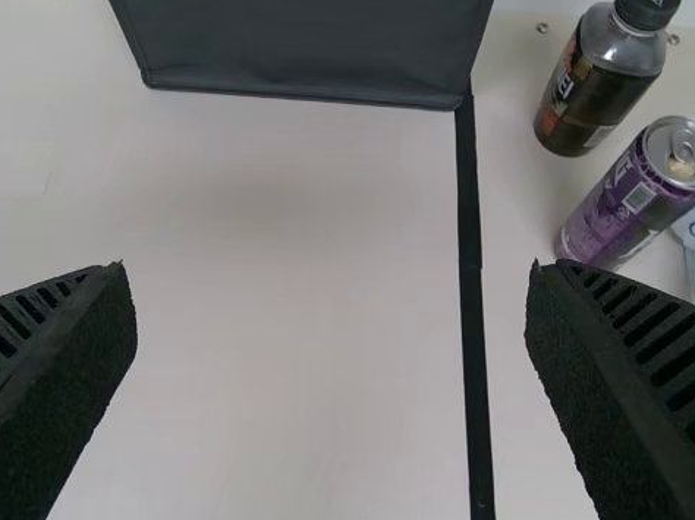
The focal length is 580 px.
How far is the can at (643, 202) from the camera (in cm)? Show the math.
Actual size ≈ 5.2 cm
Edge pixels: (610, 169), (667, 226)
Size in pixels = √((667 - 610)² + (226 - 169)²) = 81 px
Distance = focal length × actual size / size in pixels = 580 × 5.2 / 81 = 37.2 cm
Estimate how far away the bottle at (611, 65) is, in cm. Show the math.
Actual size ≈ 6.9 cm
Edge pixels: (567, 44), (649, 84)
Size in pixels = √((649 - 567)² + (84 - 44)²) = 91 px
Distance = focal length × actual size / size in pixels = 580 × 6.9 / 91 = 44.0 cm
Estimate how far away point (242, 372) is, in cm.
42.6
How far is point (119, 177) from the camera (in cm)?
48.8
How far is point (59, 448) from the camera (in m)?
0.084
